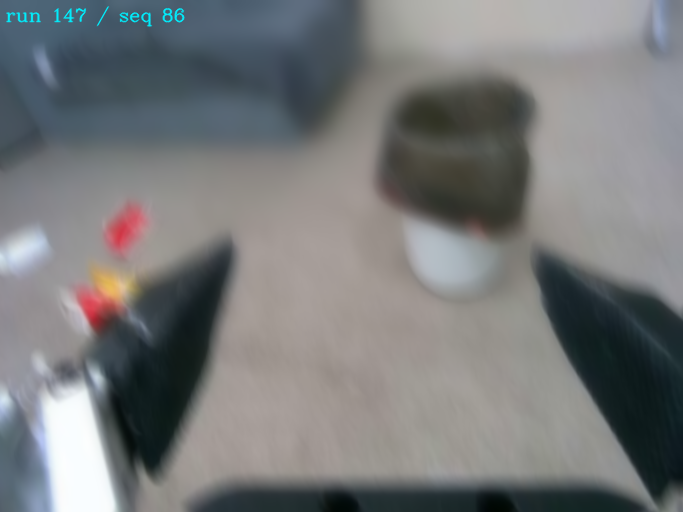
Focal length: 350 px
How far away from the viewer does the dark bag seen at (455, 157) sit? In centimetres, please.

53.7 centimeters

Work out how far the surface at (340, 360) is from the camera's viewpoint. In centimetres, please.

64.1 centimeters

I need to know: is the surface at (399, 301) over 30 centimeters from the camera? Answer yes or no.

Yes

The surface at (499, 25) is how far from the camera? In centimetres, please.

153.3 centimeters

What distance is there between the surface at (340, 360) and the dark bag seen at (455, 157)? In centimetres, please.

32.9 centimeters

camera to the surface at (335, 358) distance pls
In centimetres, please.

64.5 centimeters

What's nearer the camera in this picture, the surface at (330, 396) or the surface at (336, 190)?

The surface at (330, 396)

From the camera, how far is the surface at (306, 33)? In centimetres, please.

112.8 centimeters

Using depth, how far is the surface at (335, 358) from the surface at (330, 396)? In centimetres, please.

6.3 centimeters

